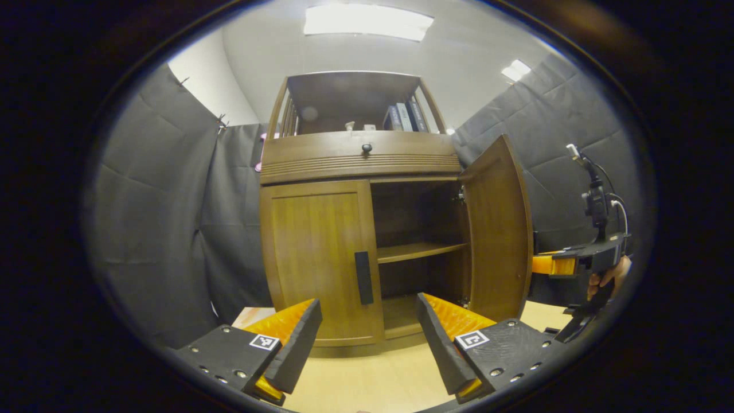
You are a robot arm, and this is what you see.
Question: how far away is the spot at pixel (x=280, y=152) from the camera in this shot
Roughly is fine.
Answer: Roughly 45 centimetres

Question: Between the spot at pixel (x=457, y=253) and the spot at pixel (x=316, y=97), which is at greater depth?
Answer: The spot at pixel (x=316, y=97)

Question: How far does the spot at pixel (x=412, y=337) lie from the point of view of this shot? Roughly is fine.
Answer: Roughly 44 centimetres

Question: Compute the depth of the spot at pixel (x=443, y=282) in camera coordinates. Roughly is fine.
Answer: Roughly 63 centimetres

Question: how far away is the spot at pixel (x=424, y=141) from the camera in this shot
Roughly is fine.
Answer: Roughly 50 centimetres

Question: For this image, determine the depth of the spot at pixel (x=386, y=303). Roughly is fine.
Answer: Roughly 73 centimetres

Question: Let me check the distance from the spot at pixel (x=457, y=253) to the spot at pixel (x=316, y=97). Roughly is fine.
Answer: Roughly 101 centimetres

